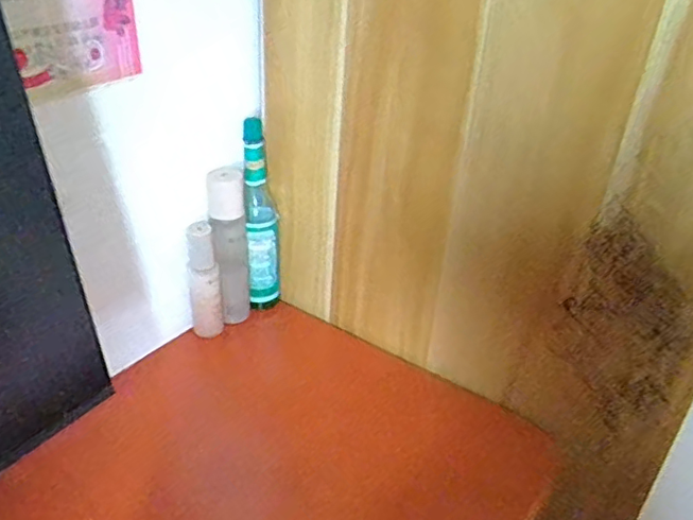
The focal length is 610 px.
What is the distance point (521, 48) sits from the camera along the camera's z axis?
0.50m

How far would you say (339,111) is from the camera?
632 mm

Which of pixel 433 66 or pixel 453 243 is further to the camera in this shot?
pixel 453 243

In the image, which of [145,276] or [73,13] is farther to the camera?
[145,276]

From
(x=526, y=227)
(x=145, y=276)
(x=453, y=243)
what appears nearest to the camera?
(x=526, y=227)

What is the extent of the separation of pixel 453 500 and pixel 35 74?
58.7 cm

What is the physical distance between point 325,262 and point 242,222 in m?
0.11

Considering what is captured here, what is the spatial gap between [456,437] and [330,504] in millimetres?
166

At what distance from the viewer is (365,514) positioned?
2.308ft

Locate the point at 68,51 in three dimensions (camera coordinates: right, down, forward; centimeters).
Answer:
(-22.5, -16.9, 49.8)

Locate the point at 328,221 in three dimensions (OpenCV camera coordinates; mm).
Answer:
(-21, -44, 698)

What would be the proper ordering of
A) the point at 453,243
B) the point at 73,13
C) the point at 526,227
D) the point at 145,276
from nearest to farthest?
the point at 73,13
the point at 526,227
the point at 453,243
the point at 145,276

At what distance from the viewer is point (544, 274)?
560mm

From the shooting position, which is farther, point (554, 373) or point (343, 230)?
point (343, 230)

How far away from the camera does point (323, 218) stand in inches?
27.58

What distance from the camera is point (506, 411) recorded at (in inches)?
25.58

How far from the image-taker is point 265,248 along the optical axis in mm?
728

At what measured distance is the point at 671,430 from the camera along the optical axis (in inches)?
22.07

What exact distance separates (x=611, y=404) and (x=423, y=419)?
0.21 meters

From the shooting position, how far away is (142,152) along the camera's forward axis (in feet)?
2.19

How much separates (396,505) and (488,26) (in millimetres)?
517

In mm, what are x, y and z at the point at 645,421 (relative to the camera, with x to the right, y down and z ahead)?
(276, 149, 567)

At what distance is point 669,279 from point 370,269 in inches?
11.98
